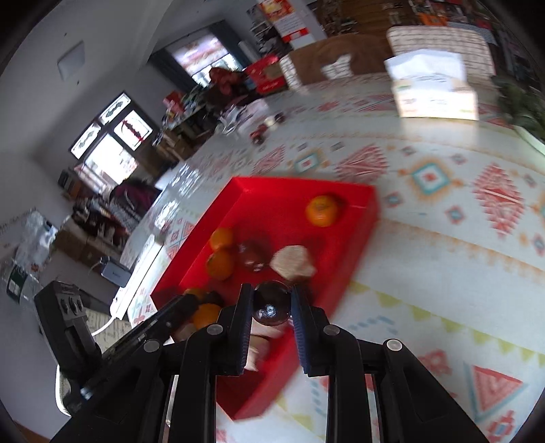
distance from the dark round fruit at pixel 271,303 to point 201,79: 6.20m.
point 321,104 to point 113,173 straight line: 5.05m.
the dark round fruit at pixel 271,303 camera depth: 0.12m.
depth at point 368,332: 0.14m.
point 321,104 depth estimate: 0.42m.
